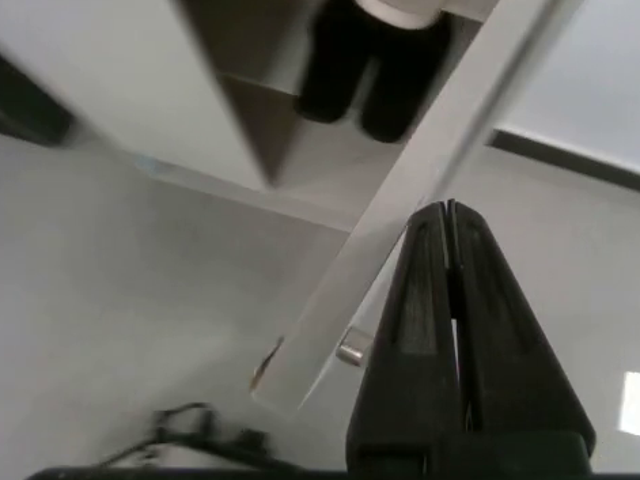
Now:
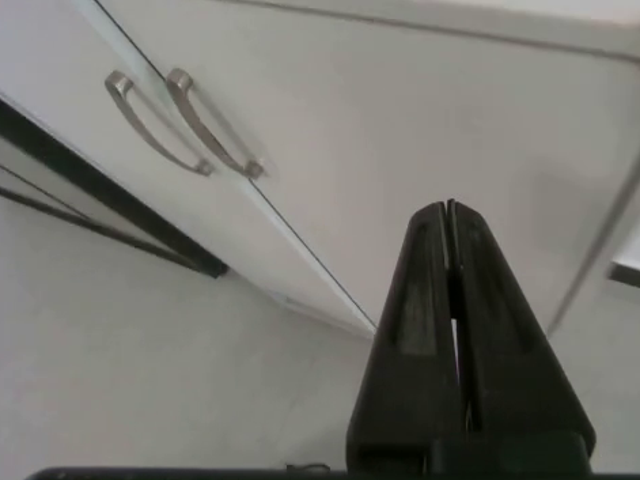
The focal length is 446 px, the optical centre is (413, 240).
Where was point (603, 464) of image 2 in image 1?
hidden
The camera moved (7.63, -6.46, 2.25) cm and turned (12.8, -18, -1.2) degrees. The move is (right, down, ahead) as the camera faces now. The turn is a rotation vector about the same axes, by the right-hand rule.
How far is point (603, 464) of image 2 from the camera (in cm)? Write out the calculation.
Same point in image 1: hidden, so can't triangulate
Depth by eye ≈ 77.1 cm
